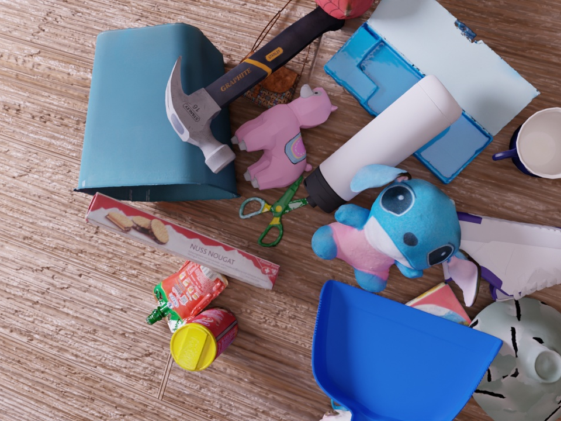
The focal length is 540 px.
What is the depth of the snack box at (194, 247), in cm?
75.9
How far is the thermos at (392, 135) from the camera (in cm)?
72.6
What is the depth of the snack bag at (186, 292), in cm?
84.3
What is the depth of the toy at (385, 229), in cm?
70.7
